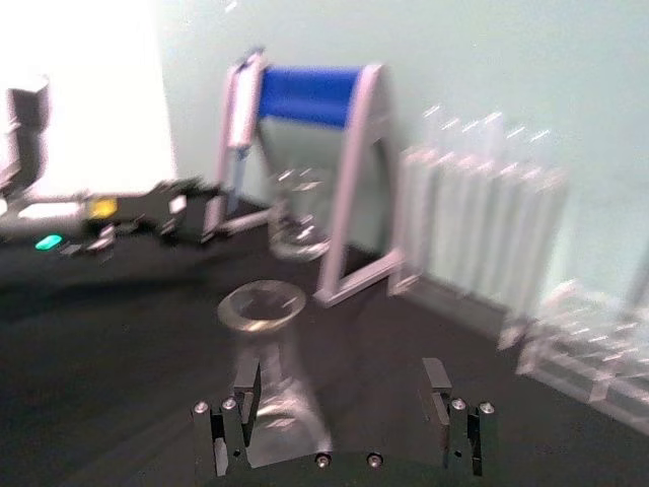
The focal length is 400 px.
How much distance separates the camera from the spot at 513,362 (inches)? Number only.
15.7
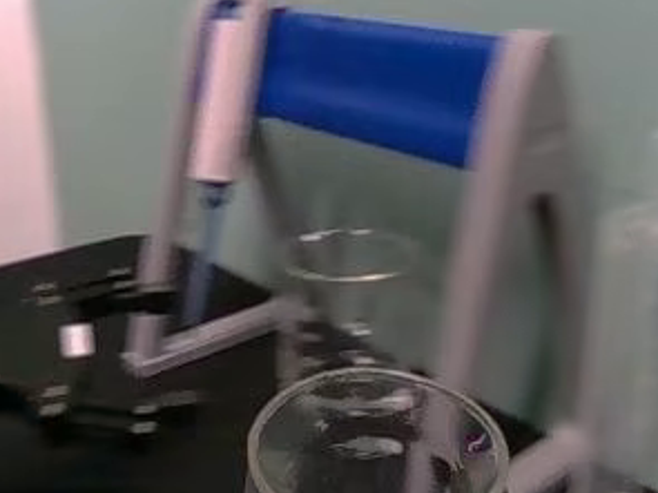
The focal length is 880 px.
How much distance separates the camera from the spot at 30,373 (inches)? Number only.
16.2
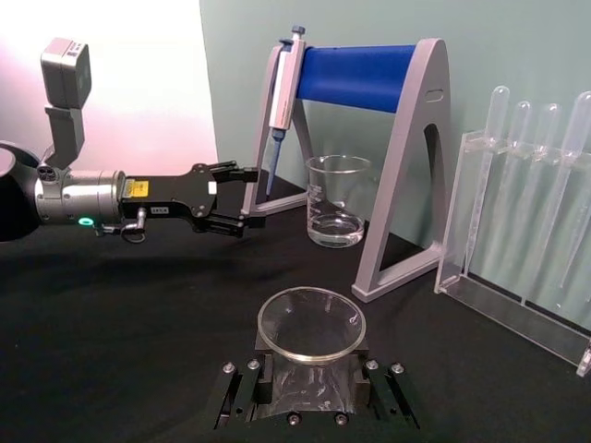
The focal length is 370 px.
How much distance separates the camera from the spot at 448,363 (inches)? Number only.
13.0
